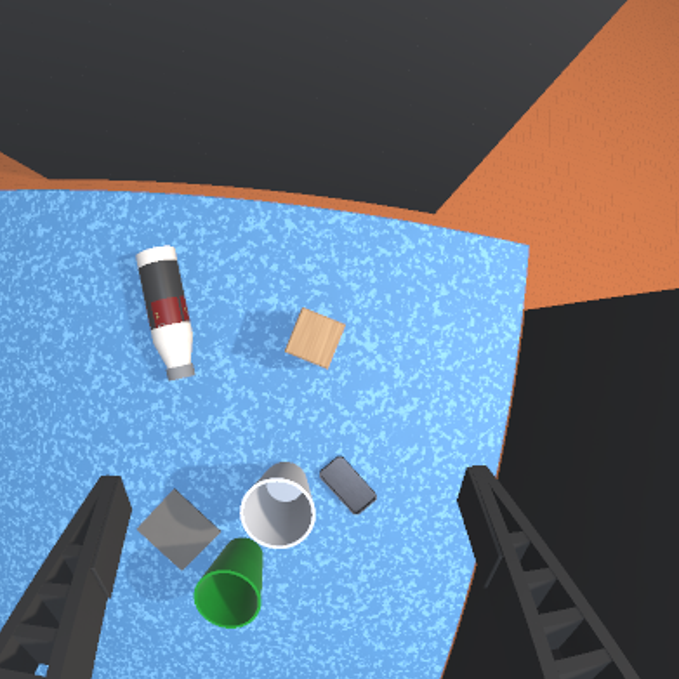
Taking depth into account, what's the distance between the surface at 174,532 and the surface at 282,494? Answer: 5.4 in
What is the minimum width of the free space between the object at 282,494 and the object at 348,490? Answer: 0.6 in
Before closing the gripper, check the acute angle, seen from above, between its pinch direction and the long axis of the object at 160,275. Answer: 79°
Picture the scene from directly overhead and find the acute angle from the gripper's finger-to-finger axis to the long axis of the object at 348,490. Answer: 50°
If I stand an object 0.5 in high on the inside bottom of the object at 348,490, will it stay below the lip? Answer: no
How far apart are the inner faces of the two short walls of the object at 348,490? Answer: 2.4 in
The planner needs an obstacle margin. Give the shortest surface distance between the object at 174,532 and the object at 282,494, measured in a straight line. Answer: 2.8 in
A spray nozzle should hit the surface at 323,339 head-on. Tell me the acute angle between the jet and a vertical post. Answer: 0°
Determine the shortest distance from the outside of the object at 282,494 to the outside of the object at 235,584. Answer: 1.4 in
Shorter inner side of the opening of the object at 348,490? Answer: 1.2 in
